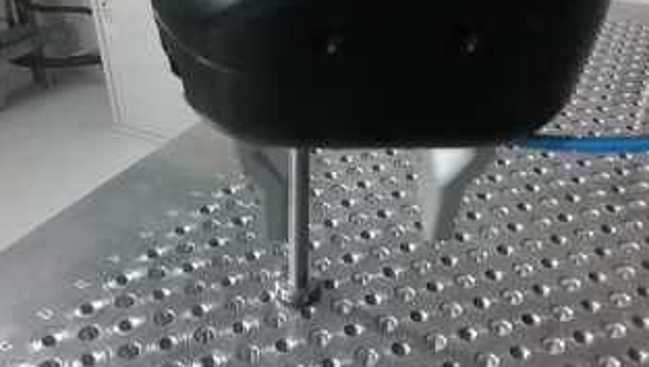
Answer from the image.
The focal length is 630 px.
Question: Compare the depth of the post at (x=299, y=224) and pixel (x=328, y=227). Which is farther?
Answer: pixel (x=328, y=227)

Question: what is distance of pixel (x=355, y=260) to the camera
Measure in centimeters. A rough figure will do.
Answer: roughly 29 cm

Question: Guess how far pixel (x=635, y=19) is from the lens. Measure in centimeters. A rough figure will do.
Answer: roughly 59 cm

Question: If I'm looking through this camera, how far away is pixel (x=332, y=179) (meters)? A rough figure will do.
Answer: roughly 0.35 m

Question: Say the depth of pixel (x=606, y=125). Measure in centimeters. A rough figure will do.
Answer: roughly 41 cm

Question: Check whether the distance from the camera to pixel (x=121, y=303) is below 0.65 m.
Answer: yes

